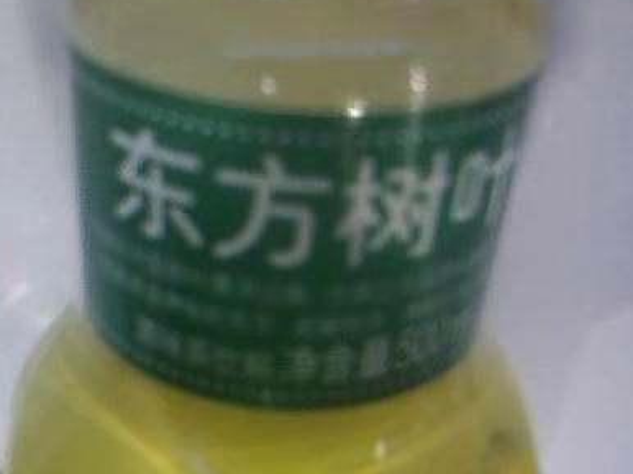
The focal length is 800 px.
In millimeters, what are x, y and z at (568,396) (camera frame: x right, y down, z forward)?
(43, 28, 143)

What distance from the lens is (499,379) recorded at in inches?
5.42

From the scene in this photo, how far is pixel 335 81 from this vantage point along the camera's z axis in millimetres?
108

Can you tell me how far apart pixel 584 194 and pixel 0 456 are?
10.6 centimetres

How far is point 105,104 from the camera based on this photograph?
0.106m

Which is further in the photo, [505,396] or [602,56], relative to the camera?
[505,396]

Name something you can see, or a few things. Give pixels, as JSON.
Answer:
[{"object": "bottle", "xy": [273, 391]}]

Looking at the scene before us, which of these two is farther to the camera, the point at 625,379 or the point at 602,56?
the point at 625,379

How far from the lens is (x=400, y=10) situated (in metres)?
0.107

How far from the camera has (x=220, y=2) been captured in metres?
0.105

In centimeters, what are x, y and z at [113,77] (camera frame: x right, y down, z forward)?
(-2.7, -2.1, 10.5)

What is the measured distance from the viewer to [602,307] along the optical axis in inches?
5.25

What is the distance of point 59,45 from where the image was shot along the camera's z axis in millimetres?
102

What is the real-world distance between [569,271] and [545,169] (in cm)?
1.9

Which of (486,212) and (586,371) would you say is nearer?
(486,212)

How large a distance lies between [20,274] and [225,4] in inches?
1.99

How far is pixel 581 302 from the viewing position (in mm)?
133
